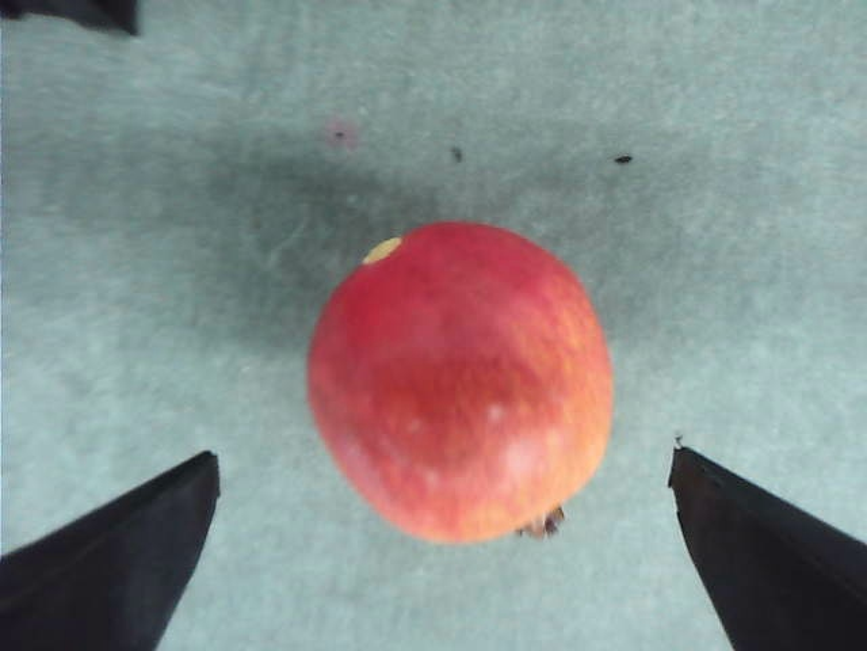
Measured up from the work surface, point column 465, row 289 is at 63 mm.
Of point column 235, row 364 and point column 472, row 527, point column 472, row 527 is higher.
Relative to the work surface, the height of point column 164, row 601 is 113 mm.
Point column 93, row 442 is 0 mm above the work surface.
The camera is 198 mm above the work surface.
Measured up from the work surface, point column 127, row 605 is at 121 mm.
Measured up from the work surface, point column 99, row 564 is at 125 mm.
